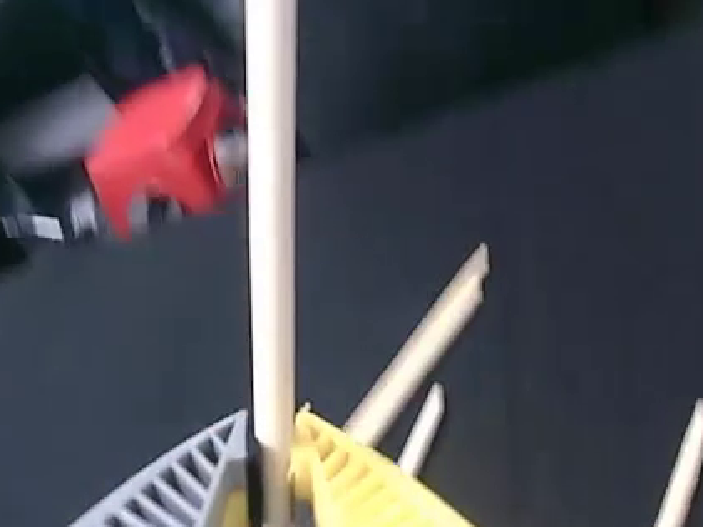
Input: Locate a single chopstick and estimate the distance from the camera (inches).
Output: <271, 168>, 5 inches
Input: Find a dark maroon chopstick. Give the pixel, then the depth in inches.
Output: Can't see any dark maroon chopstick.
